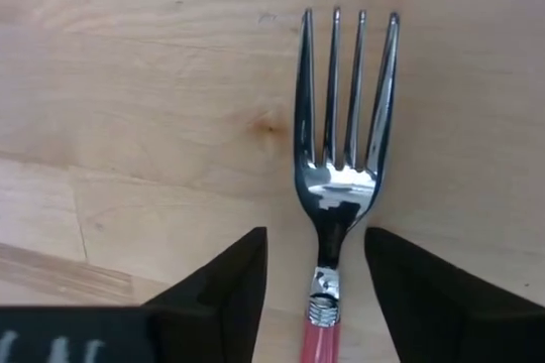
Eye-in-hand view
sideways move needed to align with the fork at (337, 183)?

Right 0.4 cm

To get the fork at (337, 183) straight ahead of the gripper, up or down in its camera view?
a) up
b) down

a)

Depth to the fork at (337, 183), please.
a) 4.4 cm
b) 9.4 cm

b)

